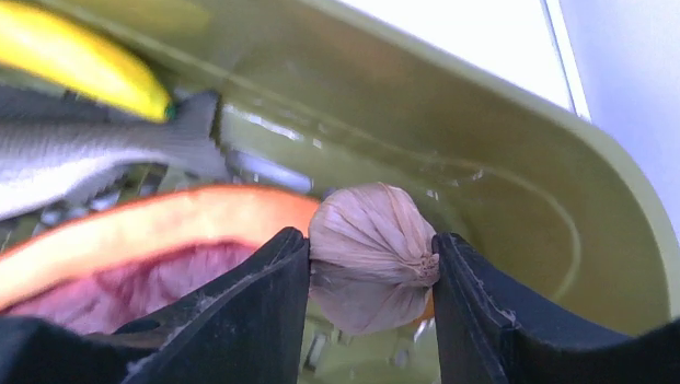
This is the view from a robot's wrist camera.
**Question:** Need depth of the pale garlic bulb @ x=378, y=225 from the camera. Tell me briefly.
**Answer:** Depth: 134 mm.

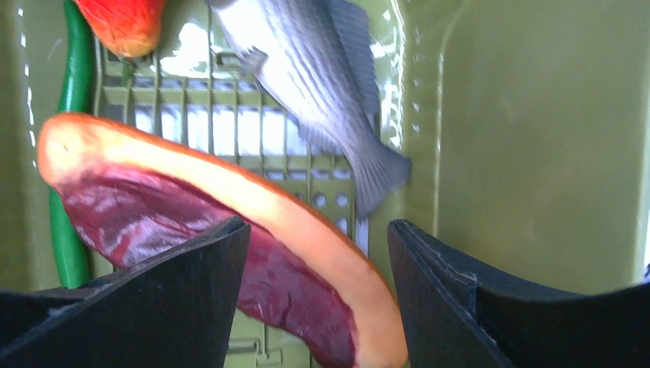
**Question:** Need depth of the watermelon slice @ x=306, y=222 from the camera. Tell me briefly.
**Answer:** Depth: 193 mm.

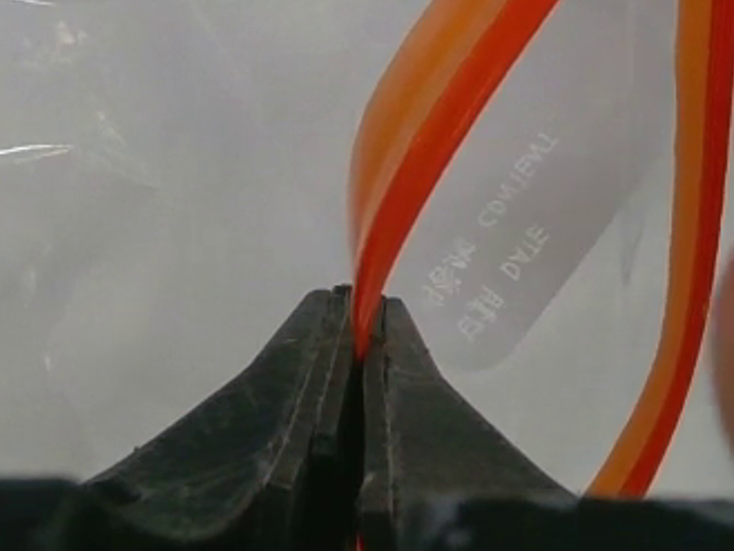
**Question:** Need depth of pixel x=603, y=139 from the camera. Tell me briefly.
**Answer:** Depth: 398 mm.

